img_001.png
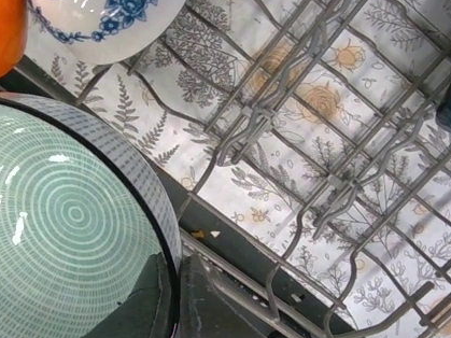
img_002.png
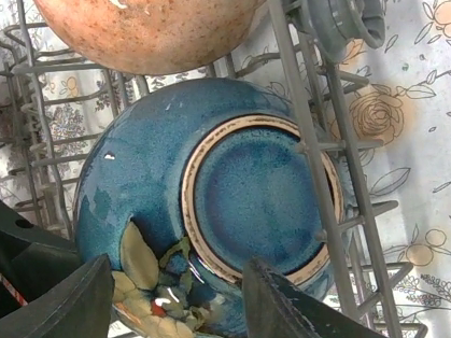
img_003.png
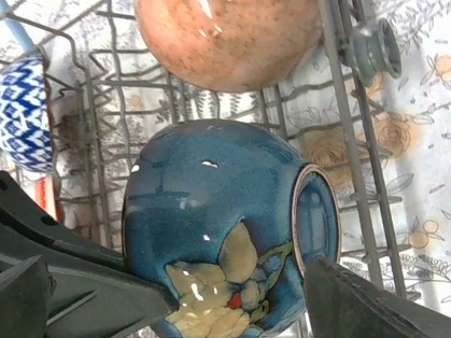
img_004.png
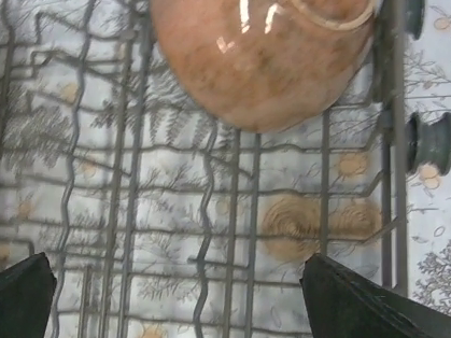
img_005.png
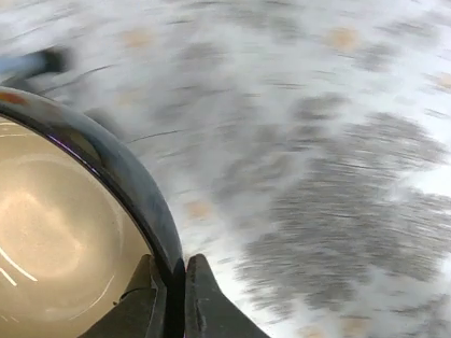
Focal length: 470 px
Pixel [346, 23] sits 11.8 in from the camera.
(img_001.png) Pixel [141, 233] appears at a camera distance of 6.3 in.
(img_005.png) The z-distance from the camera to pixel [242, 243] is 12.7 in.
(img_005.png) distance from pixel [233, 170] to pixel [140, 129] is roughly 3.0 in
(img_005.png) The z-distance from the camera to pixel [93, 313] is 6.7 in.
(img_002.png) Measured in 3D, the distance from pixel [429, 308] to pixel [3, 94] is 14.6 in.
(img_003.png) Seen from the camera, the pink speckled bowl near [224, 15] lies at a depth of 10.4 in.
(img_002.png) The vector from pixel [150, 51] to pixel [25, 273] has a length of 4.7 in.
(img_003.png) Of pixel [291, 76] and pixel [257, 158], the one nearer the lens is pixel [257, 158].
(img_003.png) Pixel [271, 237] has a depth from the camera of 7.7 in.
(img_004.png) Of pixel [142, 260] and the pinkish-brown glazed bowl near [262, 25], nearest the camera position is the pinkish-brown glazed bowl near [262, 25].
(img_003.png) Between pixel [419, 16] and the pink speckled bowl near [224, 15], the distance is 5.0 in.
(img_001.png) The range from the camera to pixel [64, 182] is 6.5 in.
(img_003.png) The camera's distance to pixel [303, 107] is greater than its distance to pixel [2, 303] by 9.6 in.
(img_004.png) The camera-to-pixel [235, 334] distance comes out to 11.5 in.
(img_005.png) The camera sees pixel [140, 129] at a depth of 13.5 in.
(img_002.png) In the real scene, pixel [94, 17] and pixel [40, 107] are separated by 7.0 in, point to point.
